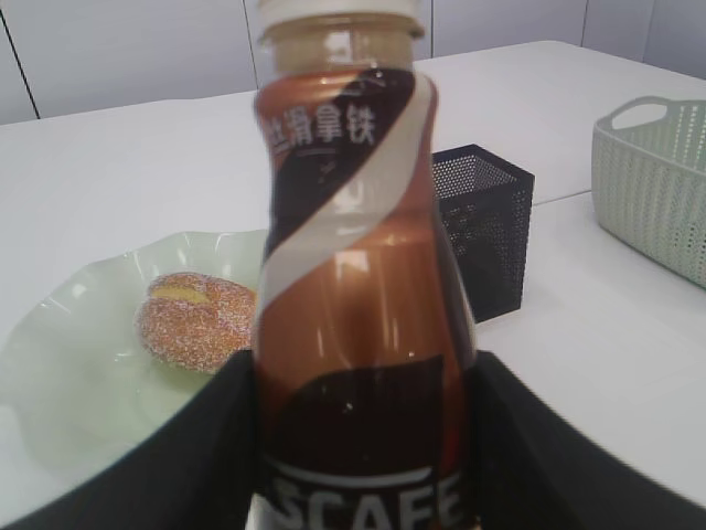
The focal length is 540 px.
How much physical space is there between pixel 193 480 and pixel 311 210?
0.048 meters

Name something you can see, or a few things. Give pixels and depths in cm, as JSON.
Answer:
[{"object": "bottle", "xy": [353, 253], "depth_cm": 9.6}]

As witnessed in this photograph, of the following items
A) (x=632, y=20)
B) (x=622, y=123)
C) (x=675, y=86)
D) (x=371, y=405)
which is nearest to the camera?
(x=371, y=405)

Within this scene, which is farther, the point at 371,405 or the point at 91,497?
the point at 371,405

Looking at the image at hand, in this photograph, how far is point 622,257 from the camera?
0.466 metres

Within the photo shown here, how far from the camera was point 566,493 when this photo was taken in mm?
69

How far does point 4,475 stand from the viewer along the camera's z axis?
32.1cm

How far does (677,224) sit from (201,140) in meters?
0.619

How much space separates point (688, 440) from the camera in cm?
30.9

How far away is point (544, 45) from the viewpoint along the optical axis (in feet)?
3.727

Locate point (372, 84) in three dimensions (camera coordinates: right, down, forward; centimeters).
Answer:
(0.3, -2.9, 9.6)

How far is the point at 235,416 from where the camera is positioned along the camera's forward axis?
94 mm

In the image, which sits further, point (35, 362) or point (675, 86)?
point (675, 86)

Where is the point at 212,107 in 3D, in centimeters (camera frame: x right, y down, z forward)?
(-24.2, -23.6, 93.1)

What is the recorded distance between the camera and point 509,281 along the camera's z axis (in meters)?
0.397

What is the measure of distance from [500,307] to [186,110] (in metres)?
0.703

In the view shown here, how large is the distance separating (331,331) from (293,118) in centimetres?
3.9

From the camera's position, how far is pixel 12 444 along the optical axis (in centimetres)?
34.0
